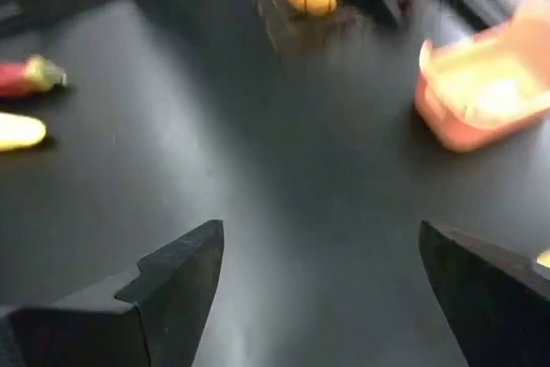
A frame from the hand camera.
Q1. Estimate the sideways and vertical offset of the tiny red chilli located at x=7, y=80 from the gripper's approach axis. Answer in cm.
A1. Go 34 centimeters to the left and 3 centimeters up.

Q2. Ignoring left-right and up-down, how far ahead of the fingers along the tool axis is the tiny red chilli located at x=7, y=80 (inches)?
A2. 11 inches or so.

